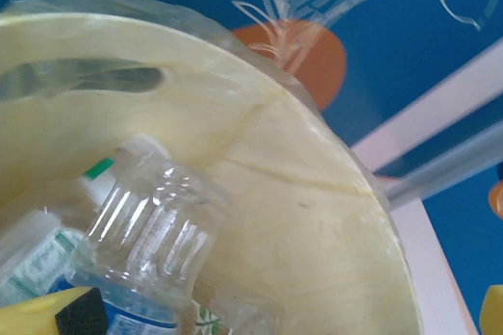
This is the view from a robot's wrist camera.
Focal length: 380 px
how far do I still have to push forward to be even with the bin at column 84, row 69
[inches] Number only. 5.1
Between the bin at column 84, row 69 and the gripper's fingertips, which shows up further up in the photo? the bin at column 84, row 69
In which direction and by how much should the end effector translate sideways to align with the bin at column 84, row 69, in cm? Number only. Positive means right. -10.9
